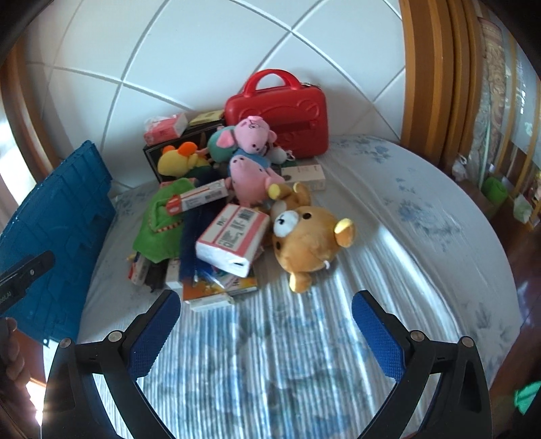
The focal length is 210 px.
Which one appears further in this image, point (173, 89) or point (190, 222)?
point (173, 89)

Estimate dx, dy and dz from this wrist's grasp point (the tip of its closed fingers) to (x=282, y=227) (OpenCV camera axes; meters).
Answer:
(0.024, -0.042, 0.197)

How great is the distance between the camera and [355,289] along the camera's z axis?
32.5 centimetres

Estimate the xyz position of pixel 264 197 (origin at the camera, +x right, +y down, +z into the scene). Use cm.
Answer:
(-0.5, -6.4, 40.4)

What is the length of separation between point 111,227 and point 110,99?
0.469m

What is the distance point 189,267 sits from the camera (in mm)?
342

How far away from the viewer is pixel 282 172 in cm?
54.2

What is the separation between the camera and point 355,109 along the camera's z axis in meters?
0.658

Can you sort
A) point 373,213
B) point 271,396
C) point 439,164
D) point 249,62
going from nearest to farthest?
point 271,396 → point 373,213 → point 249,62 → point 439,164

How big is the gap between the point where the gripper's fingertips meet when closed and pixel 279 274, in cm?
25.0

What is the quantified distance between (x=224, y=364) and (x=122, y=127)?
81.4 cm

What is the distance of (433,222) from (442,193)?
153 millimetres

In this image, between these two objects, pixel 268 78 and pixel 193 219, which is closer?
pixel 193 219

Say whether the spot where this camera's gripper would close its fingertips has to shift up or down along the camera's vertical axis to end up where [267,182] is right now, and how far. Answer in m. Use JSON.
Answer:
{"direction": "up", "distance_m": 0.126}

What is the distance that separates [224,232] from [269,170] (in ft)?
0.658

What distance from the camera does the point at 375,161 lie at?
0.578 metres

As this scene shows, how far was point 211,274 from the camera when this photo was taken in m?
0.351

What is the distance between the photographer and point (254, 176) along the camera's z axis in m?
0.383

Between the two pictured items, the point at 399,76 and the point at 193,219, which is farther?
the point at 399,76

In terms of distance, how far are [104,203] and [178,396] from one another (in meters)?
0.582

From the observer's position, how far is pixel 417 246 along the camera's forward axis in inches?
13.75

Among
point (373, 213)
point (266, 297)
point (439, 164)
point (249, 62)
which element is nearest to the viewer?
point (266, 297)

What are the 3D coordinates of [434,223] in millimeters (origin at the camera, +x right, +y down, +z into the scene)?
(400, -16, 377)

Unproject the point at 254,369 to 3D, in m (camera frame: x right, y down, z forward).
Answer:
(-0.018, 0.212, 0.264)

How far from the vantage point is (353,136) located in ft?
2.364

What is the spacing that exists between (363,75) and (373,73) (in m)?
0.046

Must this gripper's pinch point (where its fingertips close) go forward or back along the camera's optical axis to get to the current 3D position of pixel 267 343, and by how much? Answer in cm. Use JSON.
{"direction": "forward", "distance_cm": 16.2}
